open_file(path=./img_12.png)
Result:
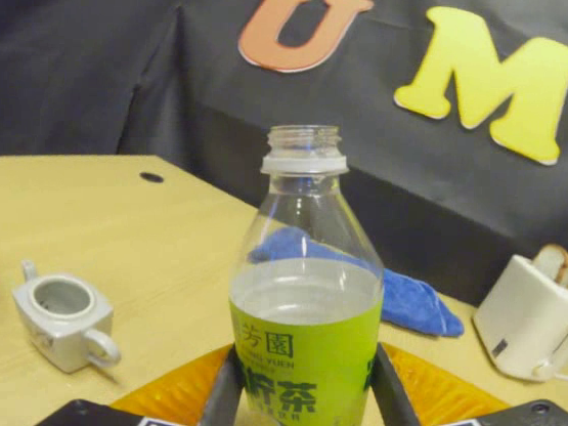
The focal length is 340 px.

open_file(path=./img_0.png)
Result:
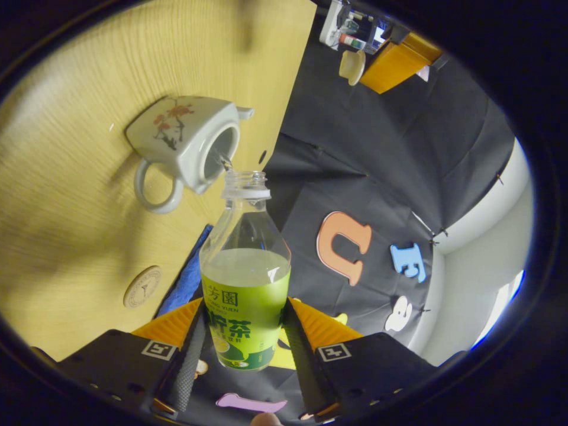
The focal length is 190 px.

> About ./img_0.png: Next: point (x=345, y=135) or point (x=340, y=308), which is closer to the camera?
Point (x=340, y=308).
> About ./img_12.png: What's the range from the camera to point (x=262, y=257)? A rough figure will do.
11 cm.
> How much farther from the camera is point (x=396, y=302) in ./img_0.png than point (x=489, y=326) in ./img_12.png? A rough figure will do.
38 cm.
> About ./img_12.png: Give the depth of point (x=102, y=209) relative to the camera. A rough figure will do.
51 cm.
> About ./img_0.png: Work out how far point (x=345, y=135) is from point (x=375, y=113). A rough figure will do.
21 cm.
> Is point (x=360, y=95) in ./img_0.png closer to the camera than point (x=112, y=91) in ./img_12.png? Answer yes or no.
Yes.
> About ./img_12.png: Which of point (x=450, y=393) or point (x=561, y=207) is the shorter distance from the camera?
Point (x=450, y=393).
